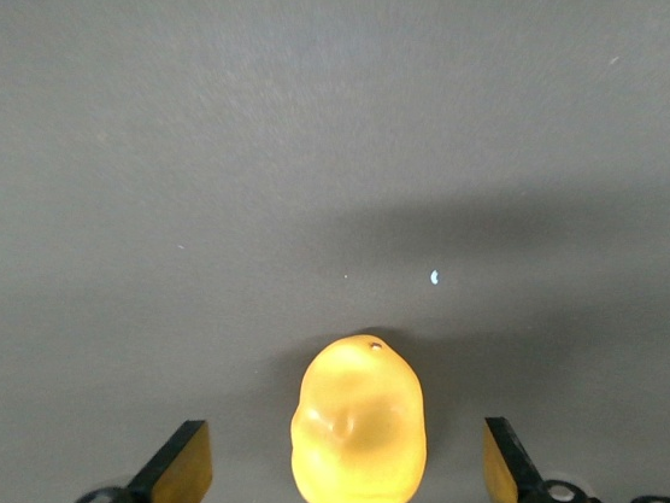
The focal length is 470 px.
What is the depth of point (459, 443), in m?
0.252
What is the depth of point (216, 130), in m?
0.216
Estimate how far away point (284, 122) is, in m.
0.214
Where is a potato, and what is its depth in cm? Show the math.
Location: (358, 431)
Opposite edges: (290, 432), (425, 427)
Size in pixels = √((425 − 290)² + (432 − 427)²) = 135 px
Actual size ≈ 5.9 cm
Distance from the camera = focal length × actual size ÷ size in pixels = 470 × 5.9 ÷ 135 = 20.5 cm
